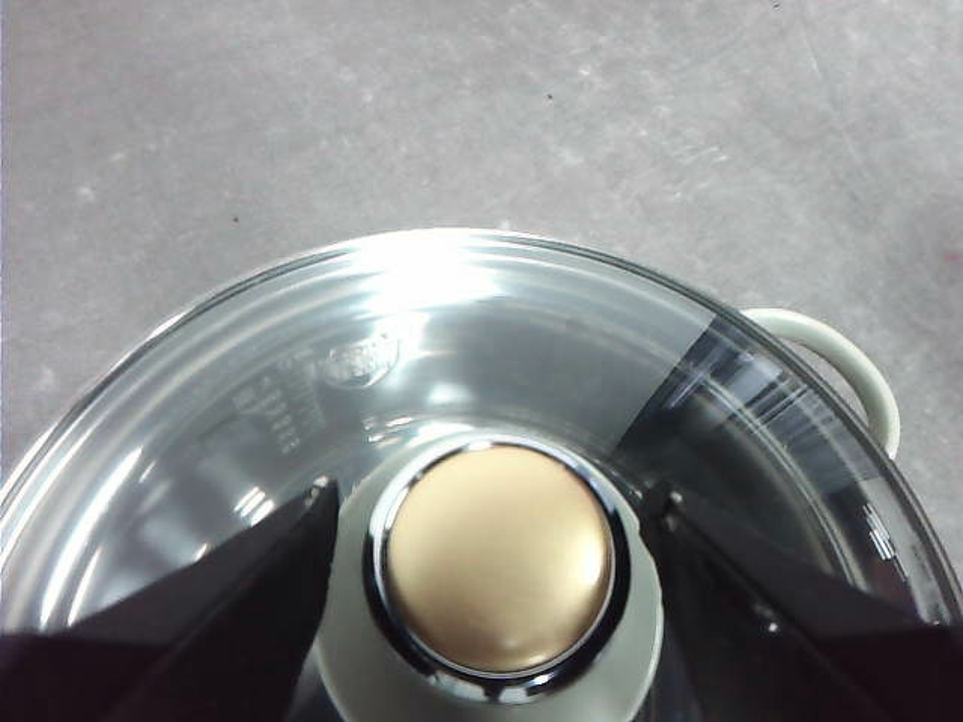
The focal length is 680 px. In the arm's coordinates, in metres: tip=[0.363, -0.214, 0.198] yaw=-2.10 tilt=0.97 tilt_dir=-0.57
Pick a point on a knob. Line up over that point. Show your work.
Knob: pixel (497, 561)
Going straight down, the gripper lands at: (492, 500)
Error right in the picture: about 0.000 m
Error up in the picture: about -0.015 m
Picture right, in the arm's axes = (cos(yaw), sin(yaw)) = (cos(-2.10), sin(-2.10)) = (-0.505, -0.863)
Picture up, in the arm's axes = (-sin(yaw), cos(yaw)) = (0.863, -0.505)
Move = error right * picture right + error up * picture up = 0.000 * (-0.505, -0.863) + (-0.015) * (0.863, -0.505) = (-0.013, 0.008) m
Target = tip + move = (0.363, -0.214) + (-0.013, 0.008) = (0.350, -0.206) m
Distance to move = sqrt((-0.013)^2 + 0.008^2) = 0.015 m
Lined up before the move (within 0.02 m)? 0.015 < 0.02, so yes
